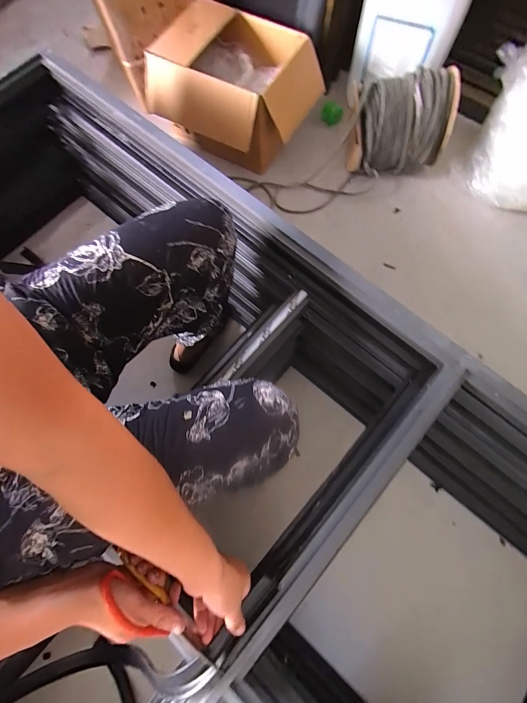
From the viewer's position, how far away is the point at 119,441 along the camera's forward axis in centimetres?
25.0

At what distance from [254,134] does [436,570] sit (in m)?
1.40

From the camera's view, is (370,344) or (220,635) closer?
(220,635)

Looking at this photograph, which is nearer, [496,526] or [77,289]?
[77,289]

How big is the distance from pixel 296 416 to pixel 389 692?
2.916ft

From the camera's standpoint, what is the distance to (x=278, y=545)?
1.556 feet

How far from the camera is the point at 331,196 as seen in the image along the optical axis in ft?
3.40

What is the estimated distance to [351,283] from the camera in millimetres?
533

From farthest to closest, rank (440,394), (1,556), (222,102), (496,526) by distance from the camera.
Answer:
(222,102), (496,526), (440,394), (1,556)

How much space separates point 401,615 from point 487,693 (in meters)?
0.22

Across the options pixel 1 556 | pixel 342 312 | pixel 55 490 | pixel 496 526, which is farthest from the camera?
pixel 496 526

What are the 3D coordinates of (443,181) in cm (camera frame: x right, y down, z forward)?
(64.5, -60.9, 104.7)

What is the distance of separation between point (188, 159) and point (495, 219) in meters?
1.02

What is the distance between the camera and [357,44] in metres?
0.97

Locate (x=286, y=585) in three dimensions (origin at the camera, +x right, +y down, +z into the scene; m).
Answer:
(0.033, 0.327, 0.408)

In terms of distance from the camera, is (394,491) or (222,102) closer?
(394,491)

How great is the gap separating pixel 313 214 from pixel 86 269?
858 millimetres

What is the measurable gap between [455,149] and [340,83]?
1.731 feet

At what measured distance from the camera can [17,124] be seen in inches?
34.90

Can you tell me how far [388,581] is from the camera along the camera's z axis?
30.71 inches

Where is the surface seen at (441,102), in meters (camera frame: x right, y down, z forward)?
(0.523, -0.731, 0.856)

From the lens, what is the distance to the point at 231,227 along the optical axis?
475mm

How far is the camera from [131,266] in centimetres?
40.8
